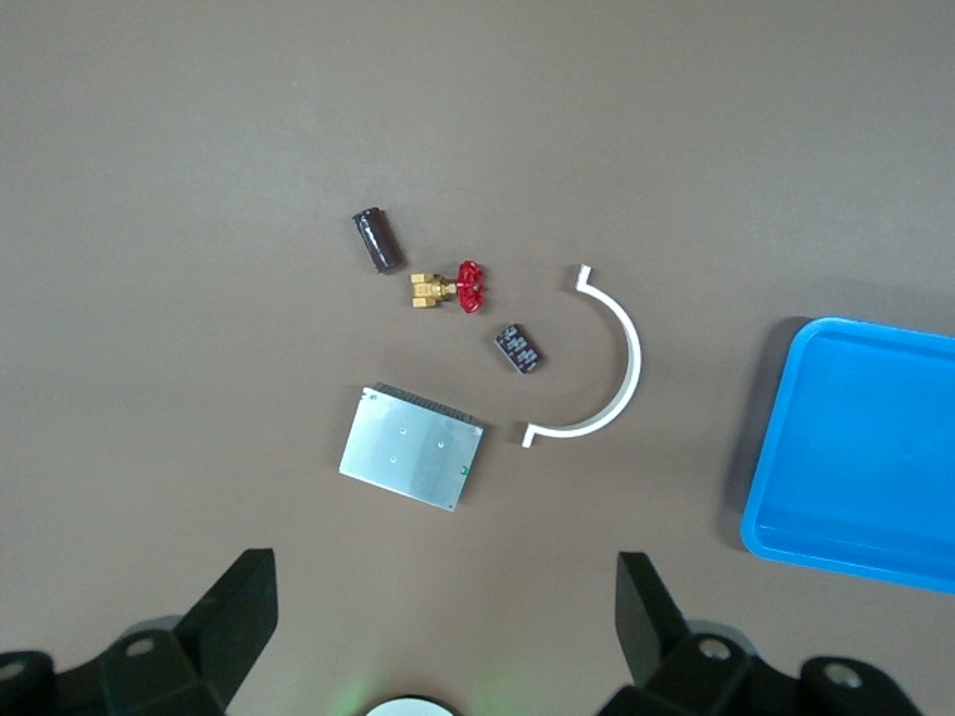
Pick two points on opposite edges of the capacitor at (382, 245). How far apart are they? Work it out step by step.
True size: about 6.5 cm
Edges: (365, 209), (393, 269)
Size in the image = sqrt((393 - 365)^2 + (269 - 209)^2) = 66 px
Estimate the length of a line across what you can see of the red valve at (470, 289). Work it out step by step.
True size: about 5.1 cm
Edges: (470, 260), (470, 312)
Size in the image = 312 - 260 = 52 px
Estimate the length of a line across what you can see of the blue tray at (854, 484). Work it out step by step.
True size: about 26.1 cm
Edges: (845, 573), (890, 328)
Size in the image = sqrt((890 - 845)^2 + (573 - 328)^2) = 249 px
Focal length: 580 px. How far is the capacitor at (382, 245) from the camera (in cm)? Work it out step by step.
Depth = focal length * true size / size in the image = 580 * 6.5 / 66 = 57.1 cm
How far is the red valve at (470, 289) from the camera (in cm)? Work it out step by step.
Depth = focal length * true size / size in the image = 580 * 5.1 / 52 = 56.9 cm
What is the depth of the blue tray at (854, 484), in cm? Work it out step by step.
Depth = focal length * true size / size in the image = 580 * 26.1 / 249 = 60.8 cm
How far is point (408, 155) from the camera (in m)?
0.586
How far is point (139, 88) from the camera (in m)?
0.586
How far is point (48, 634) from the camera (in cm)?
70.0
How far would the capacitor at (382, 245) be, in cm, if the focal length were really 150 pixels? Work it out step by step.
Depth = focal length * true size / size in the image = 150 * 6.5 / 66 = 14.8 cm
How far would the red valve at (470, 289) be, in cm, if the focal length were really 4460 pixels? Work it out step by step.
Depth = focal length * true size / size in the image = 4460 * 5.1 / 52 = 437.4 cm
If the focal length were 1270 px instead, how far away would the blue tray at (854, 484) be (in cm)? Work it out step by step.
Depth = focal length * true size / size in the image = 1270 * 26.1 / 249 = 133.1 cm
